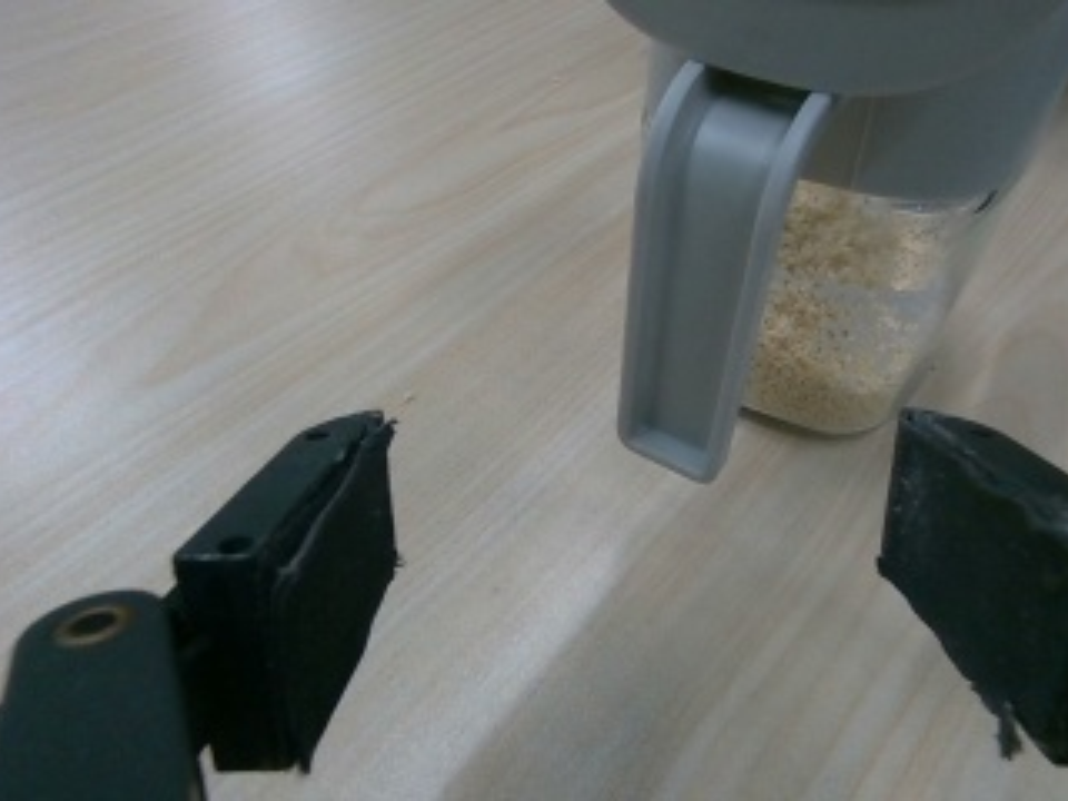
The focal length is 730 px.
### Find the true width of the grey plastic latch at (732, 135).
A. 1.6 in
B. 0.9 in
B

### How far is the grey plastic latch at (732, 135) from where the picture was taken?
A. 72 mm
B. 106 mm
B

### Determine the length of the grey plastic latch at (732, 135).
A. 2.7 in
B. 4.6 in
A

